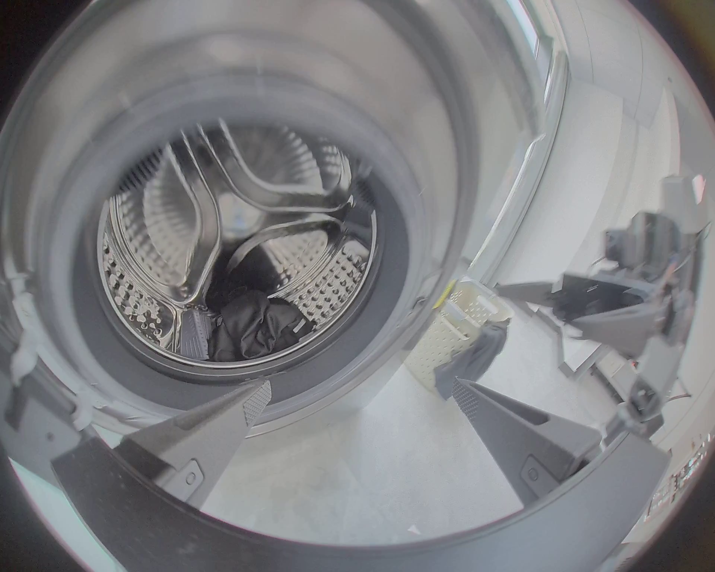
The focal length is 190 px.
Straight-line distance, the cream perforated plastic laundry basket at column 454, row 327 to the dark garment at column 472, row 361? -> 0.113 m
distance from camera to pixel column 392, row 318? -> 0.234 m
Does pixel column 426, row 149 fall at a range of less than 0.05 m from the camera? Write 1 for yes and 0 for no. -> 0
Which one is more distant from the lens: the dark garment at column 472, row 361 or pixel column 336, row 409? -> the dark garment at column 472, row 361
